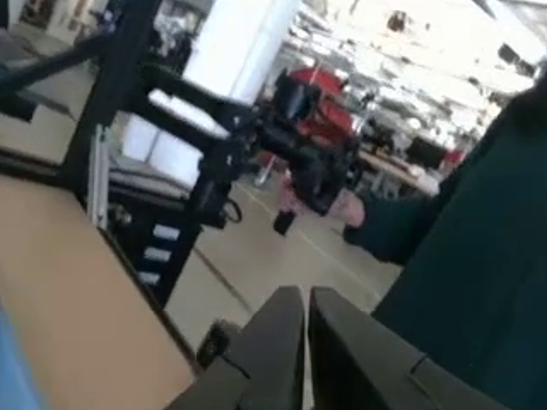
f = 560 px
### Need to know the nearer one: the point at <506, 393> or the point at <508, 77>.
The point at <506, 393>.

### Which of the point at <402, 113> and the point at <294, 164> is the camera farther from?
The point at <402, 113>.

### Order the point at <72, 248> and the point at <282, 123> by distance to the camera: which is closest?
The point at <72, 248>.

### i need the depth for the point at <197, 385>
(in millimetres)
66 millimetres.

